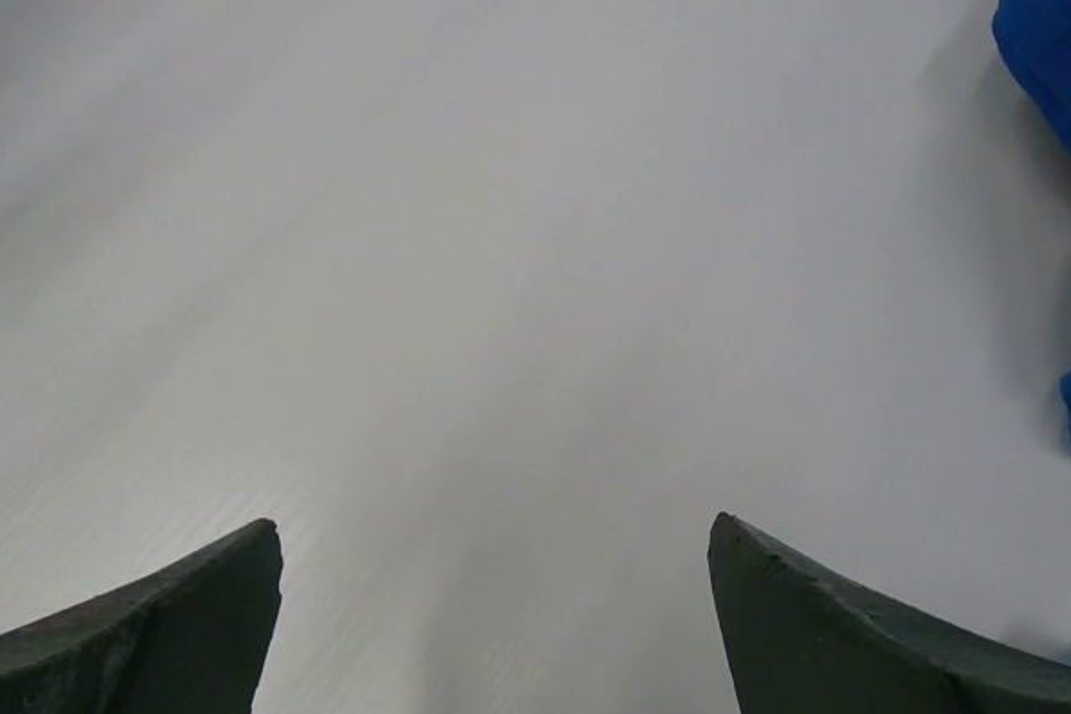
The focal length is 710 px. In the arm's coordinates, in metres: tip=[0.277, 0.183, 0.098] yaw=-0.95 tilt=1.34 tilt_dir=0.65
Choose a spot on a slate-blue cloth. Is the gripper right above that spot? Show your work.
Slate-blue cloth: pixel (1046, 37)
Spot straight below the gripper: (529, 623)
Error right in the image: about 0.178 m
Error up in the image: about 0.176 m
Image right, in the arm's axes = (cos(yaw), sin(yaw)) = (cos(-0.95), sin(-0.95)) = (0.582, -0.813)
Image up, in the arm's axes = (-sin(yaw), cos(yaw)) = (0.813, 0.582)
Move = error right * image right + error up * image up = 0.178 * (0.582, -0.813) + 0.176 * (0.813, 0.582) = (0.247, -0.042) m
New position = tip + move = (0.277, 0.183) + (0.247, -0.042) = (0.524, 0.141) m
Length of the move = sqrt(0.247^2 + (-0.042)^2) = 0.251 m
Lined up (within 0.02 m)? 0.251 >= 0.02, so no
